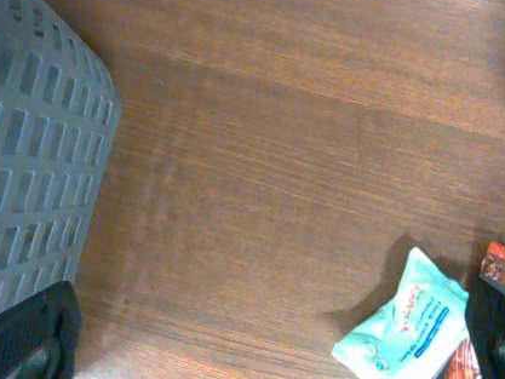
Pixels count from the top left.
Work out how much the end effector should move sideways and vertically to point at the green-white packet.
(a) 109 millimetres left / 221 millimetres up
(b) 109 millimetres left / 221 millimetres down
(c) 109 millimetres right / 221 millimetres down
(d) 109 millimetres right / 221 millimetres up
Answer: (c) 109 millimetres right / 221 millimetres down
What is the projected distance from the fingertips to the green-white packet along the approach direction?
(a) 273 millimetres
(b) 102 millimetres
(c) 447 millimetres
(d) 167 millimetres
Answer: (d) 167 millimetres
